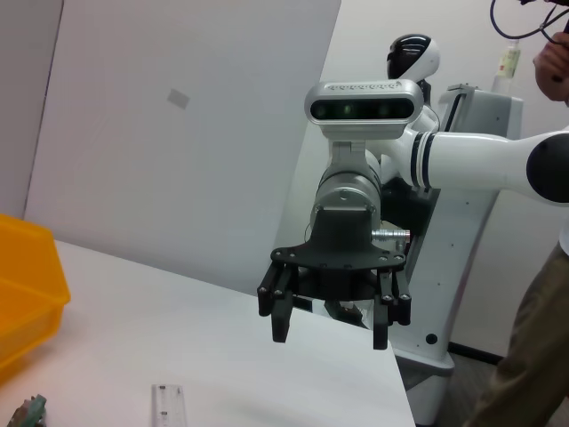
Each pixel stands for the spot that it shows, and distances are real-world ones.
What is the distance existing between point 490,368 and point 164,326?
9.104 ft

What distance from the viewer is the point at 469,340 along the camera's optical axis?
3024mm

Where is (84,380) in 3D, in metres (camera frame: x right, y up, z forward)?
(-0.183, -0.155, 0.516)

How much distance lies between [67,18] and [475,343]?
280.9cm

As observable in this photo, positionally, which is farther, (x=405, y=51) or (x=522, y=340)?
(x=405, y=51)

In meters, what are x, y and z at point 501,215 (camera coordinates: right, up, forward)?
(1.167, 0.000, 2.856)

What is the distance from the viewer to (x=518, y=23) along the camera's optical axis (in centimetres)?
245.8

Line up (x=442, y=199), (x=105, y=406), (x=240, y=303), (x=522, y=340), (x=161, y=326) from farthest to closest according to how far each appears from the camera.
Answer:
(x=442, y=199), (x=522, y=340), (x=240, y=303), (x=161, y=326), (x=105, y=406)

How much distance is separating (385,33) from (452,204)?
3.002 feet

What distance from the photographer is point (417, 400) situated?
84.73 inches

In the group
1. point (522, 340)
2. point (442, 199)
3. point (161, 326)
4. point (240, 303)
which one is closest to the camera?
point (161, 326)

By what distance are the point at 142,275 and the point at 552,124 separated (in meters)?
2.466

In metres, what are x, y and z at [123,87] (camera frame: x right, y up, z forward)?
(-0.238, 0.196, 0.833)

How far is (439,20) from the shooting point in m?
2.431

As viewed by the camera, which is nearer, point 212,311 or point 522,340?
point 212,311

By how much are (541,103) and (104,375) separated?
8.693ft

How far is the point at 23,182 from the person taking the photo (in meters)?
0.856

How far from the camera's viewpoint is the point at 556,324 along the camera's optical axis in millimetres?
1452

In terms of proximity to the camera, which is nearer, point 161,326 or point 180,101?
point 161,326

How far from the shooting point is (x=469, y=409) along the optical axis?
2477 mm

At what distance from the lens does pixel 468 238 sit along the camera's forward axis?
2.028 m

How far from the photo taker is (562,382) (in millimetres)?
1485

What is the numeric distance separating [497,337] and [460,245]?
125.0cm
